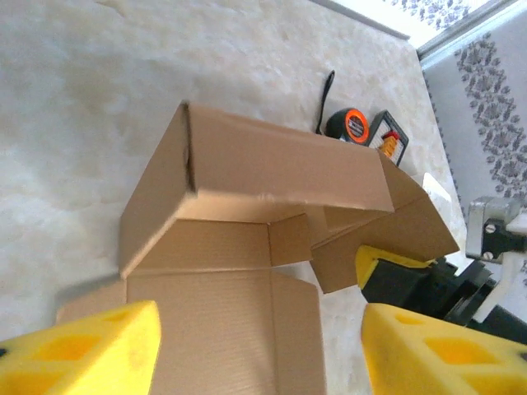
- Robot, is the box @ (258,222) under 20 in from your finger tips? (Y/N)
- Y
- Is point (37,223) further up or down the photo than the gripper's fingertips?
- up
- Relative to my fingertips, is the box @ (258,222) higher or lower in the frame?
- higher
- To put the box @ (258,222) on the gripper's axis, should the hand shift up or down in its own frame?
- down
